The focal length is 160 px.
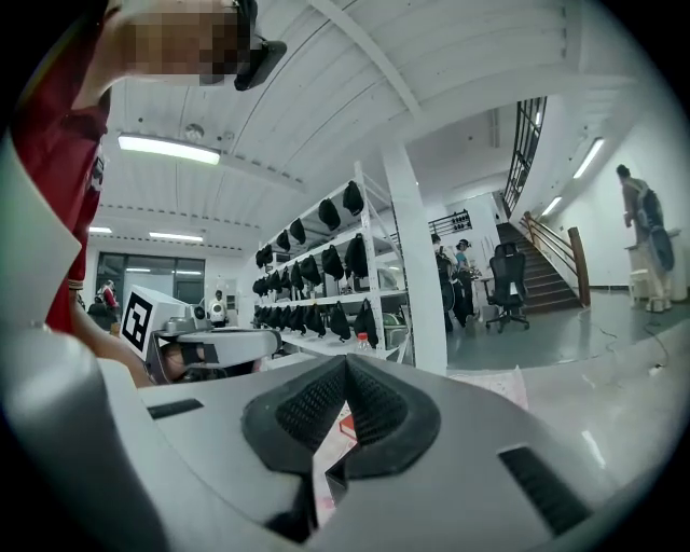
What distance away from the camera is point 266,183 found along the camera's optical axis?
7.008 ft

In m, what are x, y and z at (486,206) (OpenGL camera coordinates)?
(2.609, 1.271, -2.341)

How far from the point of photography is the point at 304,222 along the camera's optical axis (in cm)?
168.1

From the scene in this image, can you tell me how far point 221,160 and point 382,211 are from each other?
7.152 ft

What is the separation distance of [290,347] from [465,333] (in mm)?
3084

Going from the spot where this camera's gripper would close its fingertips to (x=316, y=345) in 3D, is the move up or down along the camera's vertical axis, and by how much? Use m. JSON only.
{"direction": "down", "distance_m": 0.586}

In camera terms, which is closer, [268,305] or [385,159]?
[385,159]

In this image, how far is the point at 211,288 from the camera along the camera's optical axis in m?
4.15

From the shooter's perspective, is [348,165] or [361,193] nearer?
[361,193]

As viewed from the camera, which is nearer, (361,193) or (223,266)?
(361,193)

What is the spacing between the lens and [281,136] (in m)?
1.54

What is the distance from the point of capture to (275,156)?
1847 millimetres

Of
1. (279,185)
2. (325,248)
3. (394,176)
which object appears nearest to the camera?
(325,248)

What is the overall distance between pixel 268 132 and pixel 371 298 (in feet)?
7.11

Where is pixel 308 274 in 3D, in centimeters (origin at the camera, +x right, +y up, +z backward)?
(-31.0, 0.2, -131.2)

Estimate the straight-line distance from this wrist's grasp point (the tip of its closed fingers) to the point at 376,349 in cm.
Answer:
94.0

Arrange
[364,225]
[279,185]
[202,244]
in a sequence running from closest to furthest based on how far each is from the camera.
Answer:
[364,225] < [279,185] < [202,244]

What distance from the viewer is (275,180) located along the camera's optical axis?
7.051 ft

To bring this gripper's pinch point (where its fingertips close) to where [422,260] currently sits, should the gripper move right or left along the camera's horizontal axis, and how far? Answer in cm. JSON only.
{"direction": "right", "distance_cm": 64.2}

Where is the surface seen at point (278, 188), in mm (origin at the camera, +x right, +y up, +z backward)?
(-1074, 1368, -2284)

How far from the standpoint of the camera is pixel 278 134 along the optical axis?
4.928 feet

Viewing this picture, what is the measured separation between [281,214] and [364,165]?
6.833 feet

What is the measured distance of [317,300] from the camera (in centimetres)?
132.1

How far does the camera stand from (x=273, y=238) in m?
2.04

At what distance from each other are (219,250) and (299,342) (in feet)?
15.91

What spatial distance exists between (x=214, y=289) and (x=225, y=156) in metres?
4.13

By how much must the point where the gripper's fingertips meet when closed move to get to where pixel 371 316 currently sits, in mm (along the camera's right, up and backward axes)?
(152, -192, -821)
